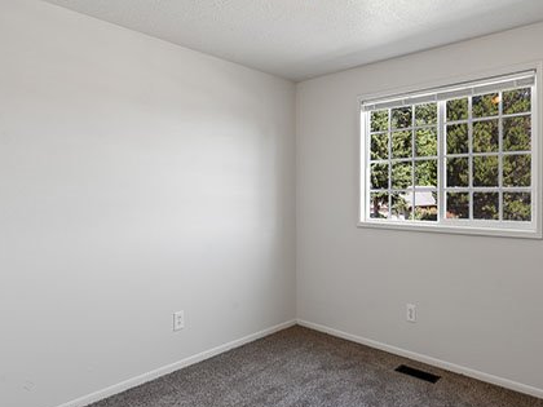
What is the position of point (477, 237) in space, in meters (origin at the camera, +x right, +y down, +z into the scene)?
(1.47, 0.24, 2.72)

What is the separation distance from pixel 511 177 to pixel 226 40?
2.27 m

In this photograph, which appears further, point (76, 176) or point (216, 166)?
point (216, 166)

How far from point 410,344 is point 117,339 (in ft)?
7.09

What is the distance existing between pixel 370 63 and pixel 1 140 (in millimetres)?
2651

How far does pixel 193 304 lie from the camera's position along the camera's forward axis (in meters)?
3.30

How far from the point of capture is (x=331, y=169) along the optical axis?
3.74 meters

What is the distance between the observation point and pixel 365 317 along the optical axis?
348 cm

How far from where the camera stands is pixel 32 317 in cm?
255

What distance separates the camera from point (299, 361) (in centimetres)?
320

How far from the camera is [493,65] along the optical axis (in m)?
2.61

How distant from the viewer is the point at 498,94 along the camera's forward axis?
269cm

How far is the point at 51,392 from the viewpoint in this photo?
2.61 metres

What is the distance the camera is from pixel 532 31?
2423mm

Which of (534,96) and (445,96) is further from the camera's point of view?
(445,96)

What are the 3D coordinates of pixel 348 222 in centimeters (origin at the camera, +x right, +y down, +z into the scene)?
(71, 17, 359)

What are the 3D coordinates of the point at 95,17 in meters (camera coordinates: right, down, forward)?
(-1.10, -1.19, 2.74)

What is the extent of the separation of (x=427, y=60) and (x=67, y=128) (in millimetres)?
2550

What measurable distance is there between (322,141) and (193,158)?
4.06 feet

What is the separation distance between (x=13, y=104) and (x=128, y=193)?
0.82 metres

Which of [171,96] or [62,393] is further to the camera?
[171,96]
